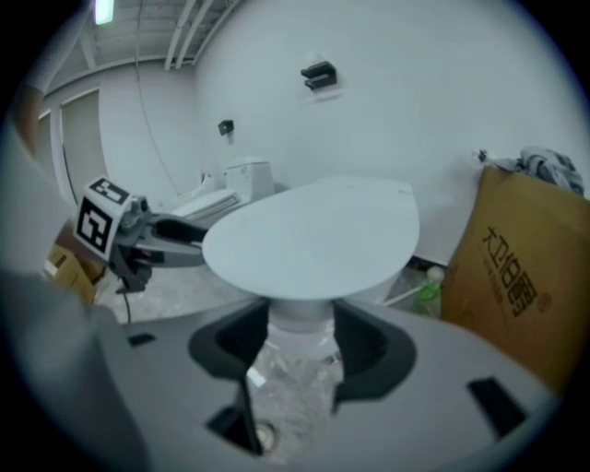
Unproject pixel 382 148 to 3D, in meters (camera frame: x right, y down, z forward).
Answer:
(0.422, -0.416, 0.570)

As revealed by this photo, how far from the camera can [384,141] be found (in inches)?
21.41

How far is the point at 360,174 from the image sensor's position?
2.308 feet

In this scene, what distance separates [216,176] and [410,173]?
2427 mm

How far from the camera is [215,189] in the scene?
1.567 m

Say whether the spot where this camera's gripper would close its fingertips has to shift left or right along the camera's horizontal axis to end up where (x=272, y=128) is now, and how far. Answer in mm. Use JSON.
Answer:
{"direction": "left", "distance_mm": 189}

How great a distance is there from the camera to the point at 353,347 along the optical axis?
75 millimetres

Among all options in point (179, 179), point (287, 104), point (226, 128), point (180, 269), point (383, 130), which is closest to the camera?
point (383, 130)

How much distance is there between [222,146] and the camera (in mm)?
1487

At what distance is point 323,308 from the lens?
0.110m

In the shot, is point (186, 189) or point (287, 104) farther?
point (186, 189)

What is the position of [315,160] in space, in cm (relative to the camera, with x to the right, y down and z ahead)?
(11.8, -46.3, 84.0)

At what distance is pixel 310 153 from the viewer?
2.755 feet

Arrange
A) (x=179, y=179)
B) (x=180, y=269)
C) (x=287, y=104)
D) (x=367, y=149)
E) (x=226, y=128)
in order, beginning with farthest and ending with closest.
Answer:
(x=179, y=179) > (x=226, y=128) > (x=180, y=269) > (x=287, y=104) > (x=367, y=149)

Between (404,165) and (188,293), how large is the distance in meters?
1.433

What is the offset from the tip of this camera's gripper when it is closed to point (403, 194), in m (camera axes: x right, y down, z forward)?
(0.360, -0.180, 0.283)

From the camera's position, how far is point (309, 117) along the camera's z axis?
71.9cm

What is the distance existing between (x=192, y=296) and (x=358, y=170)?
1.249m

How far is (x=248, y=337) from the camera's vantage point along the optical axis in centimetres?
7.8

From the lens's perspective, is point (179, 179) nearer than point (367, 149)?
No

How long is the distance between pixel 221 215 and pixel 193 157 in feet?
6.493

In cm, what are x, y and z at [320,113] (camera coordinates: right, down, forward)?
(13.4, -69.7, 66.7)

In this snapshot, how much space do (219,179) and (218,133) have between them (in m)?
0.694

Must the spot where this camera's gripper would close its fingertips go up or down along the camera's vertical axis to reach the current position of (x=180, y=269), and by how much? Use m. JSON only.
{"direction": "down", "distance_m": 0.258}

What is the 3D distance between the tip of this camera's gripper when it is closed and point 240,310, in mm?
40

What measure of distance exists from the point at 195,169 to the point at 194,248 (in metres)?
2.544

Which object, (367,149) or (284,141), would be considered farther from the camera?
(284,141)
